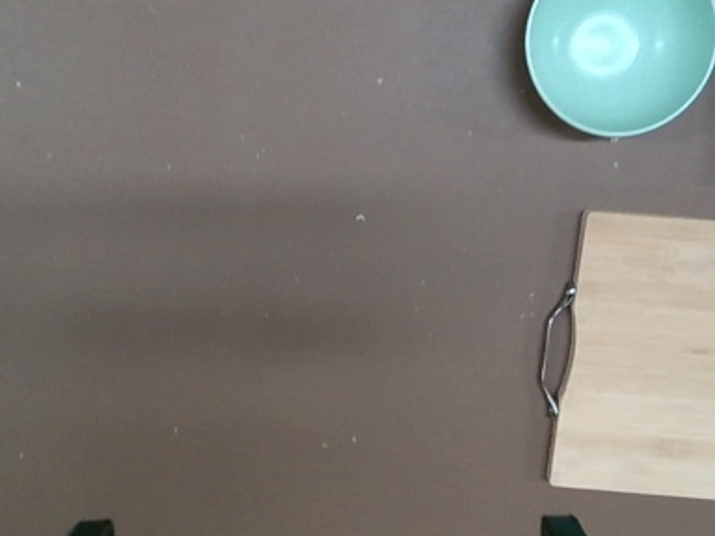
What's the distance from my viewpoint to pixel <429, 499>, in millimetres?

628 millimetres

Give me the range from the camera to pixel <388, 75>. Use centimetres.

55.4 centimetres

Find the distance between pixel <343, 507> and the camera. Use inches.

25.0 inches

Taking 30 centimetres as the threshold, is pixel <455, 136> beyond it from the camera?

yep

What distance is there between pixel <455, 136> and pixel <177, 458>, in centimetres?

36.6 centimetres

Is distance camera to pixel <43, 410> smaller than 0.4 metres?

nope

